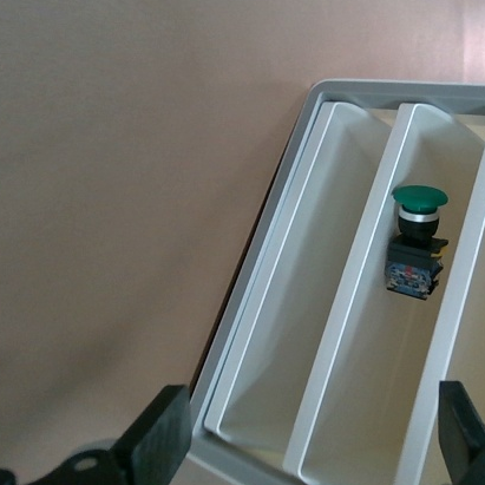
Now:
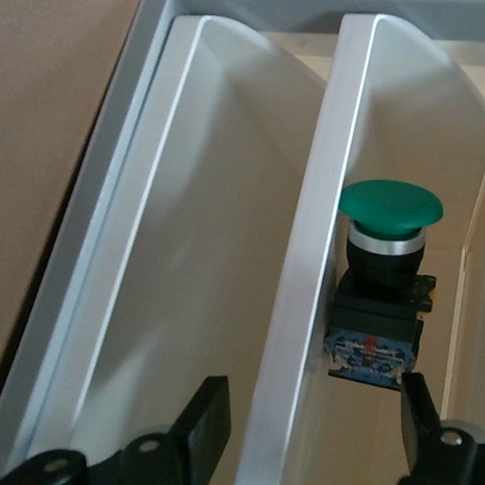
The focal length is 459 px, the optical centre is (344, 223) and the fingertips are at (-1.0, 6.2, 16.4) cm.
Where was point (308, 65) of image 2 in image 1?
[388, 124]
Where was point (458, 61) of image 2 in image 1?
[465, 123]
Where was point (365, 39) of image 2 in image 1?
[409, 116]
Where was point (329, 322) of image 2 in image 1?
[387, 258]
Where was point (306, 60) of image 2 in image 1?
[387, 121]
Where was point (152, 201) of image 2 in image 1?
[306, 190]
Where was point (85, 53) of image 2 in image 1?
[280, 127]
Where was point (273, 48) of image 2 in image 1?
[369, 116]
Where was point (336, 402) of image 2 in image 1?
[391, 302]
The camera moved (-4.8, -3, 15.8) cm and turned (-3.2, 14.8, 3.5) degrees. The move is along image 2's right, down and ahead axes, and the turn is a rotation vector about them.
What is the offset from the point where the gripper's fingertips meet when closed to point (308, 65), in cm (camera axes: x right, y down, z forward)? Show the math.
Match in image 1: (388, 124)
Lens distortion: small
Corrected for the turn = (388, 124) rotated by (3.2, -14.8, -3.5) degrees = (261, 97)
Shift in x = 261 - 308 = -47 px
Pixels from centre = 261 - 344 = -83 px
Depth = (focal length * move right - pixels from centre * move ahead) / shift = (459 * (-4.8) - (-83) * 15.8) / (-47) = (-2203.2 - (-1311.4)) / (-47) = -891.8 / (-47) = 19.0 cm
Right of the camera = (x - centre x) * depth / focal length = (308 - 344) * 19.0 / 459 = -1.5 cm
Down from the camera = (y - centre y) * depth / focal length = (65 - 223) * 19.0 / 459 = -6.5 cm
Offset = (right, down, depth) - fingertips = (-1.5, -6.5, 19.0) - (-1.0, 6.2, 16.4) = (-0.5, -12.7, 2.6) cm
Between the fingers? no
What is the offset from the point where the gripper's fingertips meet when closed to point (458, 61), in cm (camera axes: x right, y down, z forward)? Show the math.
Match in image 1: (465, 123)
Lens distortion: small
Corrected for the turn = (465, 123) rotated by (3.2, -14.8, -3.5) degrees = (338, 96)
Shift in x = 338 - 458 = -120 px
Pixels from centre = 338 - 344 = -6 px
Depth = (focal length * move right - pixels from centre * move ahead) / shift = (459 * (-4.8) - (-6) * 15.8) / (-120) = (-2203.2 - (-94.8)) / (-120) = -2108.4 / (-120) = 17.6 cm
Right of the camera = (x - centre x) * depth / focal length = (458 - 344) * 17.6 / 459 = 4.4 cm
Down from the camera = (y - centre y) * depth / focal length = (61 - 223) * 17.6 / 459 = -6.2 cm
Offset = (right, down, depth) - fingertips = (4.4, -6.2, 17.6) - (-1.0, 6.2, 16.4) = (5.4, -12.4, 1.2) cm
Between the fingers? no
